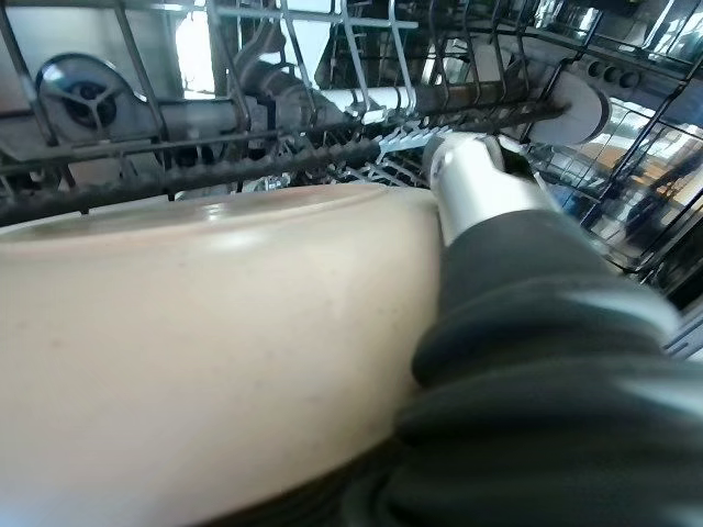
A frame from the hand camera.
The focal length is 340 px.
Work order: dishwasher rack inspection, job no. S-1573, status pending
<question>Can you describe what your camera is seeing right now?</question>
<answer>I see a large cream-coloured dish close up beside a black and silver gripper part, with the wire racks and wheels of a dishwasher behind them.</answer>
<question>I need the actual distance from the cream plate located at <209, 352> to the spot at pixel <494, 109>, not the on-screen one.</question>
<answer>29.6 cm</answer>
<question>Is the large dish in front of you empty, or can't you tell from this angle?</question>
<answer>I can't tell, because I see it mostly from the side.</answer>
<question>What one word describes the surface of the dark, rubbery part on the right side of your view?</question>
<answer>Ribbed</answer>
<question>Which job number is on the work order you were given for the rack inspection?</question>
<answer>Job no. S-1573</answer>
